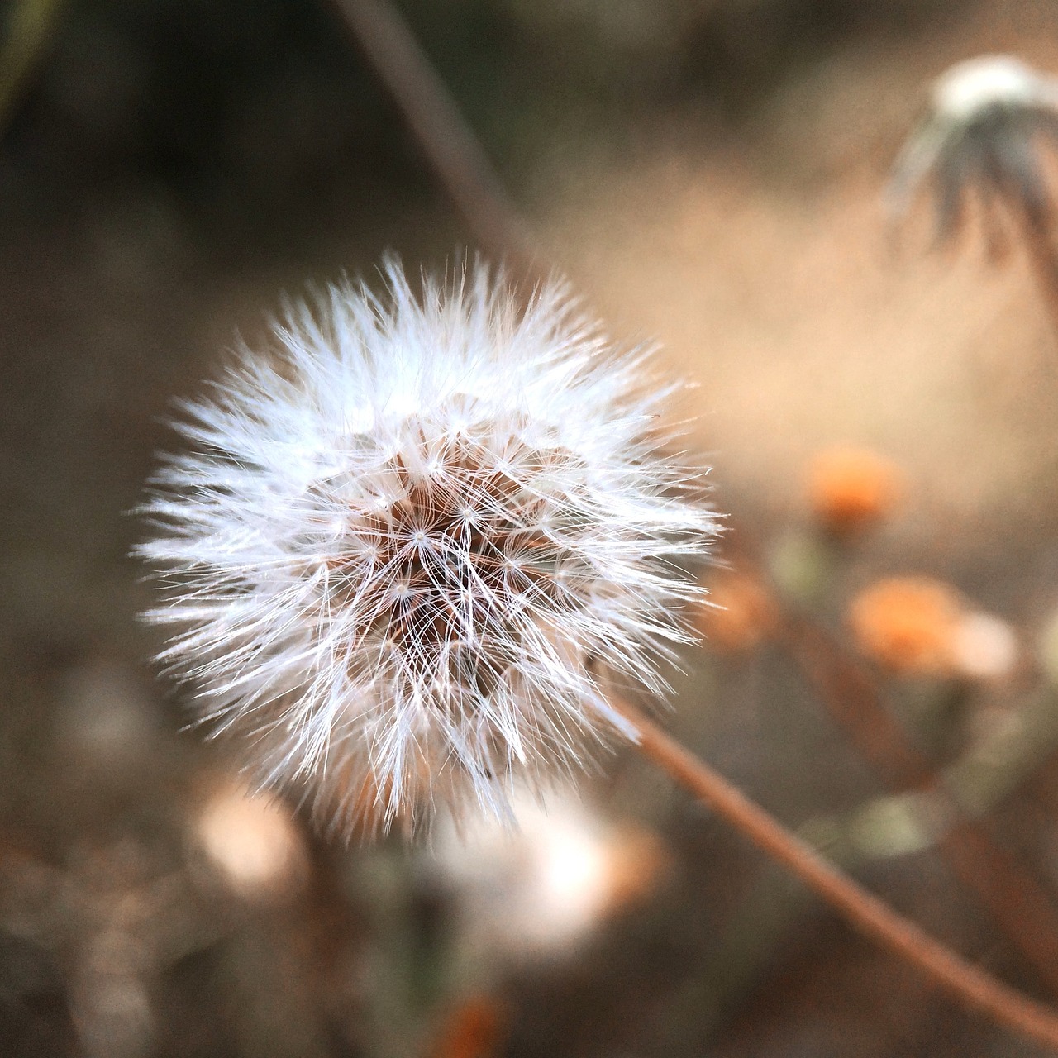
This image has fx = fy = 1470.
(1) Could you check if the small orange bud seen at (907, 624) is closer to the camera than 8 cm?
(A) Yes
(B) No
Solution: (B) No
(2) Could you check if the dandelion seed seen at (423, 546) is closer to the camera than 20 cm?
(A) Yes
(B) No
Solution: (A) Yes
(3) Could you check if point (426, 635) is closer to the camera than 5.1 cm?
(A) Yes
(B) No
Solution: (B) No
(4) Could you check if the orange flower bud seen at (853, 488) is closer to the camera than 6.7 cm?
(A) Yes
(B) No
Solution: (B) No
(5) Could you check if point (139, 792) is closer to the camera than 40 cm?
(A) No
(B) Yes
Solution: (B) Yes
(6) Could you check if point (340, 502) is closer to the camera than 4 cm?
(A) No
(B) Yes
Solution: (A) No
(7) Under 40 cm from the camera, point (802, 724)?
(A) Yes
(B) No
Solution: (A) Yes
